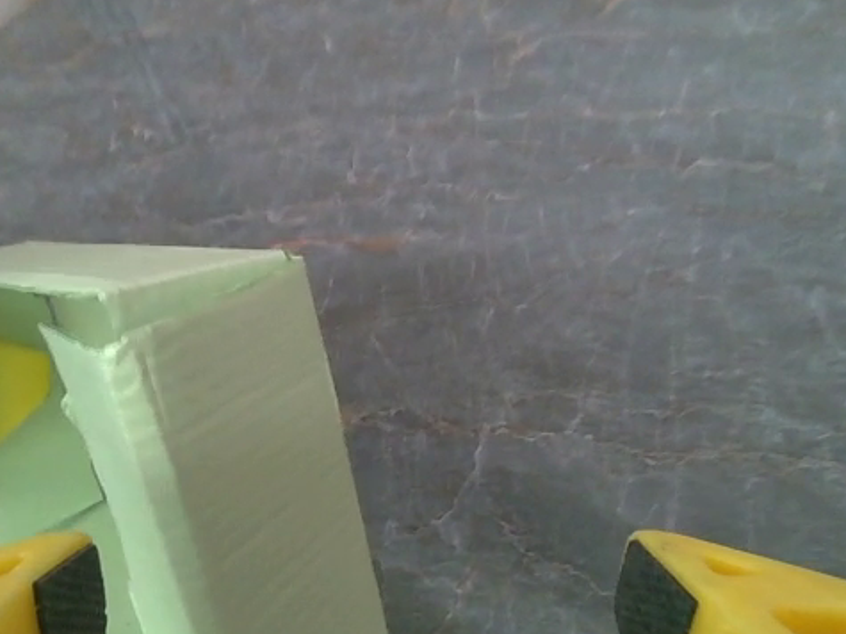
tcp to the part-folded pale green paper box located at <209, 471> along the approach axis, how far
I need it in millimetres. Answer in a sentence.

The remaining forward travel before the fingers are even with the part-folded pale green paper box located at <209, 471> is 26mm.

Is the part-folded pale green paper box located at <209, 471> rightward of where the gripper currently is?

nope

